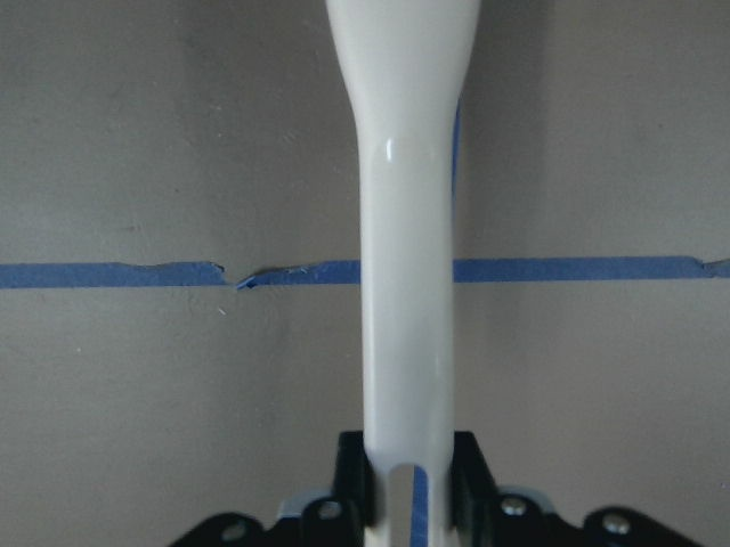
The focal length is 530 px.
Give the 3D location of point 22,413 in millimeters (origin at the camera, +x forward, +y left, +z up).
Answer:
(223, 149, -61)

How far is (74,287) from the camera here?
0.203 meters

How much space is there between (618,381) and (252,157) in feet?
0.591

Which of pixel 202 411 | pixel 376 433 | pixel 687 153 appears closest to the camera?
pixel 376 433

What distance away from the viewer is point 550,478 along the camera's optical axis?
0.249m

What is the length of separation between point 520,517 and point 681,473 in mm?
191

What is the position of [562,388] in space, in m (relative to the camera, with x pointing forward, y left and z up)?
(0.231, -0.084, -0.052)

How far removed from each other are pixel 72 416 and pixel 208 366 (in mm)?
64

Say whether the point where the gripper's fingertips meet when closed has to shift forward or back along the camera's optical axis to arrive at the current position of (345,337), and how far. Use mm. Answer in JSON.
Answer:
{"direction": "forward", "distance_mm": 57}

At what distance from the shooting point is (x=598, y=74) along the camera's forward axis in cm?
18.4

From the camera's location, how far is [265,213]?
19.6 cm

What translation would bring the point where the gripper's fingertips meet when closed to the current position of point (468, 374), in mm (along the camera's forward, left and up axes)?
(66, -30, 15)

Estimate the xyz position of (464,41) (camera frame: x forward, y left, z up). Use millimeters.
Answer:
(130, -23, 57)

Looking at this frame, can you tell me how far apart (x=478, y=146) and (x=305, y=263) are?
0.257ft

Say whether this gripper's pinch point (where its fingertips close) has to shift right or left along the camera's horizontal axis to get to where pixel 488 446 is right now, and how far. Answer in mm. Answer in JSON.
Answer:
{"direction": "right", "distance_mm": 42}

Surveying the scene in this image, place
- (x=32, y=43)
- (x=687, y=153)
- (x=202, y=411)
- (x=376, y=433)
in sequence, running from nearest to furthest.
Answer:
(x=376, y=433) < (x=32, y=43) < (x=687, y=153) < (x=202, y=411)

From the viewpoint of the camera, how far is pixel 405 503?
0.143 m

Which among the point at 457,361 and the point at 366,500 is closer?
the point at 366,500

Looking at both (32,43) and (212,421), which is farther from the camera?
(212,421)

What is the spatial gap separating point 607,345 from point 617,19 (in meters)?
0.127

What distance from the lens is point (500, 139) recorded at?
0.190m

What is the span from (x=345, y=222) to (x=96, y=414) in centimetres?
13.6

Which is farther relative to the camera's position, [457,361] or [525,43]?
[457,361]

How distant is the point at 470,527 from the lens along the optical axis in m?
0.128

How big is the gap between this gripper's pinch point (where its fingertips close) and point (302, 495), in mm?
106

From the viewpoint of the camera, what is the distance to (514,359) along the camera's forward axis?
0.736 ft

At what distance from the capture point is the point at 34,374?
21.6 centimetres
